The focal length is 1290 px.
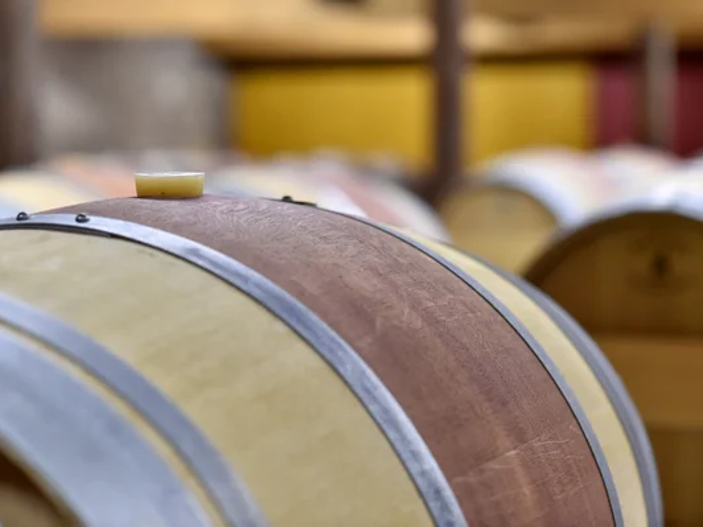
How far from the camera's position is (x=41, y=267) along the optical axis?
1.39 metres

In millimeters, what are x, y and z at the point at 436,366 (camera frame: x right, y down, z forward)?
(96, 116, 1446)

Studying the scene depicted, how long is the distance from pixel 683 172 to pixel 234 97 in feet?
48.0

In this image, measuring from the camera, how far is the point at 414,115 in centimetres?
1687

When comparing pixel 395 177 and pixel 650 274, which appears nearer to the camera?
pixel 650 274

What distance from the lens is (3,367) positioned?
1.18 m

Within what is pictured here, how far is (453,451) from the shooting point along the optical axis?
1.38m

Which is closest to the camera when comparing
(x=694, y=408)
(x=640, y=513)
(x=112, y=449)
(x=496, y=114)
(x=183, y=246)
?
(x=112, y=449)

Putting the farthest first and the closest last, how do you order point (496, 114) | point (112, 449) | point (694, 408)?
1. point (496, 114)
2. point (694, 408)
3. point (112, 449)

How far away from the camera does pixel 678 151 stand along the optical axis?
16826 millimetres

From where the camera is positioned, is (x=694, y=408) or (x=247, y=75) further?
(x=247, y=75)

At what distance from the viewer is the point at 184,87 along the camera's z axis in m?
16.8

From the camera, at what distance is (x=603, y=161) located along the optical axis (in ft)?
24.8

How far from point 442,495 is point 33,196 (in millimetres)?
2568

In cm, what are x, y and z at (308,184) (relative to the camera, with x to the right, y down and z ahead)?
(-16, -29, 477)

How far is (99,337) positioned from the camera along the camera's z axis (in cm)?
127

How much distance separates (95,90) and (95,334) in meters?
14.1

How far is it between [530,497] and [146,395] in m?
0.50

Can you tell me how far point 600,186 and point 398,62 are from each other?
11703 mm

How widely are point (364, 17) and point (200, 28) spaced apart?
1.79 metres

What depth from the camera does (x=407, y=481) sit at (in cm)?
131

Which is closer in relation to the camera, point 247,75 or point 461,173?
point 461,173

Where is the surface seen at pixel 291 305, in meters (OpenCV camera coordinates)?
(-0.06, 0.05, 1.38)
